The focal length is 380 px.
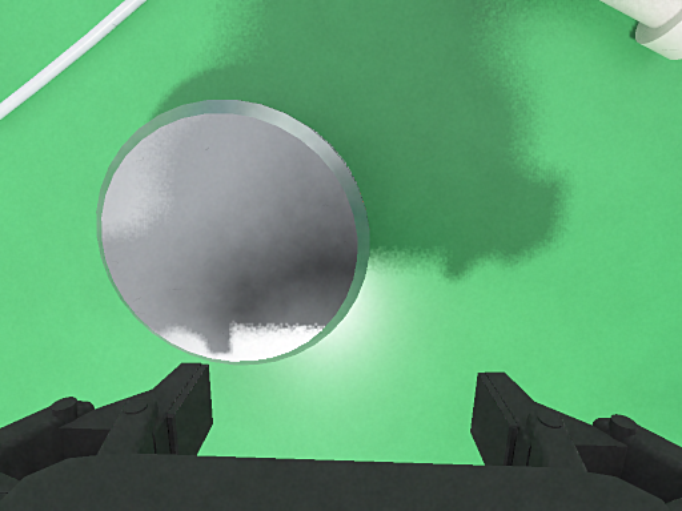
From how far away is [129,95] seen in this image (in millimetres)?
136

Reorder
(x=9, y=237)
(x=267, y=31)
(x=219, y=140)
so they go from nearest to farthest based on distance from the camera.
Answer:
(x=219, y=140) < (x=267, y=31) < (x=9, y=237)

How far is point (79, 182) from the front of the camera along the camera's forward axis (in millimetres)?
144

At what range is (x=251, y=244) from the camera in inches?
4.51

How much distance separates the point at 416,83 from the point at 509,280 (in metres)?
0.09

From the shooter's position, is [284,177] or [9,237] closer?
[284,177]

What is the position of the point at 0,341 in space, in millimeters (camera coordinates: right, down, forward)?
(-146, 37, 163)

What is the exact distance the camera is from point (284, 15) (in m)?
0.13

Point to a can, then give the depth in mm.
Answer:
(233, 232), 113 mm

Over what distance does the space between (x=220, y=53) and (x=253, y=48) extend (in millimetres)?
12

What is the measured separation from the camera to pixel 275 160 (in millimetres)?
108

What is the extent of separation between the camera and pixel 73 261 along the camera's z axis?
153 millimetres

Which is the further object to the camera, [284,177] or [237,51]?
[237,51]

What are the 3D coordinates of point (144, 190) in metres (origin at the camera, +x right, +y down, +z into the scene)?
(-0.057, -0.019, 0.110)

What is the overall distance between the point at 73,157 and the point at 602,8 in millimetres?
194

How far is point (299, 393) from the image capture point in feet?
0.56

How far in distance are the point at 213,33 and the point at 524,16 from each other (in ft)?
0.35

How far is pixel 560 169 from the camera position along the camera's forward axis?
14.2 cm
